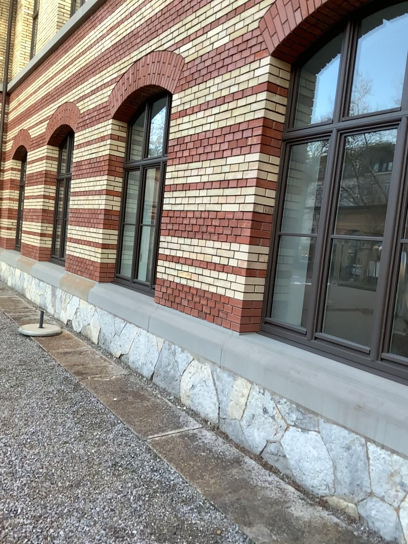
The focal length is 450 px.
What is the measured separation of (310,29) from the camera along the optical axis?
140 inches

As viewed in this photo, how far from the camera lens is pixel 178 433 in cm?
372

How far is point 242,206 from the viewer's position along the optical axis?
393 cm

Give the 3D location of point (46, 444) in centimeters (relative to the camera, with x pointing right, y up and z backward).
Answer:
(-116, -132, -334)

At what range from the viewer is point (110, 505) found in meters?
2.67

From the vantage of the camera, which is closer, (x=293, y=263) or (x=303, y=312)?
(x=303, y=312)

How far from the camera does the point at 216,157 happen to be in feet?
14.0

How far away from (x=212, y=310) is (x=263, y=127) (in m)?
1.69

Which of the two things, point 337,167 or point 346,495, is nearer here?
point 346,495

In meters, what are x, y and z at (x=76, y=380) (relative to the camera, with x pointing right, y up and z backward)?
(-1.34, -1.21, -4.77)

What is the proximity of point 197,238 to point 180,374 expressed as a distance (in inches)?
53.2

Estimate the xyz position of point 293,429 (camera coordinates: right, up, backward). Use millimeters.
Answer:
(636, -1154, -3186)

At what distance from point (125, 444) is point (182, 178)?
266 cm

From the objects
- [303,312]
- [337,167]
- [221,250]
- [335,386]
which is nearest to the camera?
[335,386]

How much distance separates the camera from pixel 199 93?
15.0ft

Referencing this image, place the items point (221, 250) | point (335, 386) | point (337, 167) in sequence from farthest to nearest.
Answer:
point (221, 250)
point (337, 167)
point (335, 386)

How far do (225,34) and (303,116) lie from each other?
108cm

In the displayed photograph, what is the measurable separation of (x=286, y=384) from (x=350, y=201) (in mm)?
1438

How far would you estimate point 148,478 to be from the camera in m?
3.00

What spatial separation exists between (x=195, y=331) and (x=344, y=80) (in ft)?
8.15

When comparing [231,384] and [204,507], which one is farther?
[231,384]

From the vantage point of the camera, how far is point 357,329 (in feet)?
10.4

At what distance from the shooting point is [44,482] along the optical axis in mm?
2840
